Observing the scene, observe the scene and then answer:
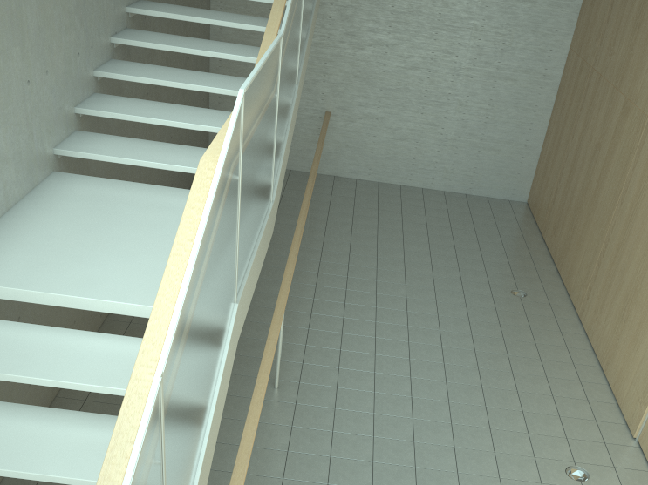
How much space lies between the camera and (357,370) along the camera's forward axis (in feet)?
21.5

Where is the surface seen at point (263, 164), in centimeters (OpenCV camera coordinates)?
(-35, -43, 461)

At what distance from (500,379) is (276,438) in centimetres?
231

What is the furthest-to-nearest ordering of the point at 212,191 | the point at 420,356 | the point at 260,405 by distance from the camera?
the point at 420,356, the point at 260,405, the point at 212,191

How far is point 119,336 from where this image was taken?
3.87 m

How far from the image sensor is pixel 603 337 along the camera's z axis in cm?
720

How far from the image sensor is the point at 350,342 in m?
6.99

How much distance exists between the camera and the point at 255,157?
4.19 meters

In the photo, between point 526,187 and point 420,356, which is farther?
point 526,187

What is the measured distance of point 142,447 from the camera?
6.72 feet

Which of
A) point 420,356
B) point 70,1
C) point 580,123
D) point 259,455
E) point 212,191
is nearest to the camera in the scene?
point 212,191

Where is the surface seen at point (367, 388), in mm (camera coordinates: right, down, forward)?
(372, 1222, 6277)

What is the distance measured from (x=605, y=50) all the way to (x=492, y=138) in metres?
2.32

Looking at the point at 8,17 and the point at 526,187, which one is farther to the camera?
the point at 526,187

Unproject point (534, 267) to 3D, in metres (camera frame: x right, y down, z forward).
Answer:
(2.55, 0.30, 9.20)

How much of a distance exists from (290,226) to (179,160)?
13.0 feet

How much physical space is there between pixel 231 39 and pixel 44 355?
798cm

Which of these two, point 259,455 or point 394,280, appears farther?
point 394,280

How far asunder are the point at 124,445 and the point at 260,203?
8.08 feet

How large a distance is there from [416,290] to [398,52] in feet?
12.9

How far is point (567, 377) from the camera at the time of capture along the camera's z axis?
6836 mm

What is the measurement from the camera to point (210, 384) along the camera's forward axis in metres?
3.28

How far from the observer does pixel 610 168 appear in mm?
8051
